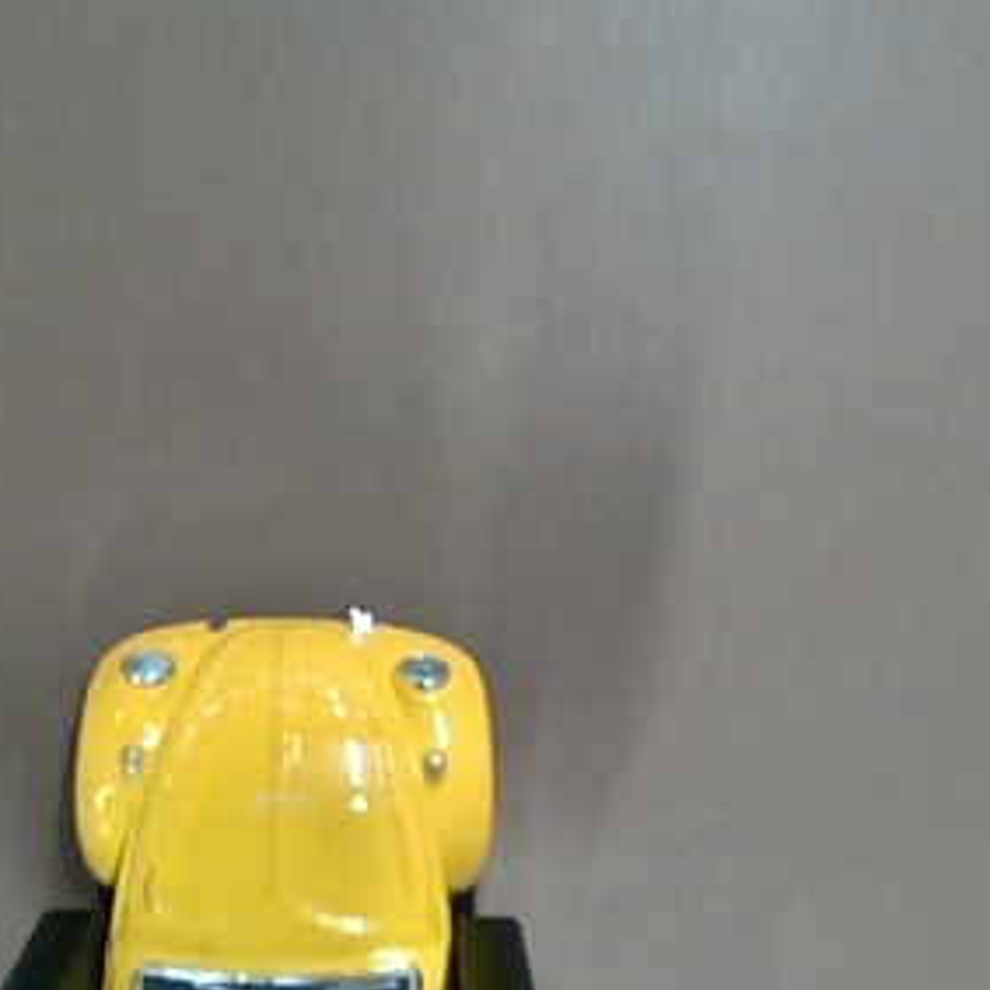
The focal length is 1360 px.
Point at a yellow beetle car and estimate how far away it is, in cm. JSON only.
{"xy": [285, 774], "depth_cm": 13.8}
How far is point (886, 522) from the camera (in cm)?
16.8
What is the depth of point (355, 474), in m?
0.165
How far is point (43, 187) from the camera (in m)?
0.163
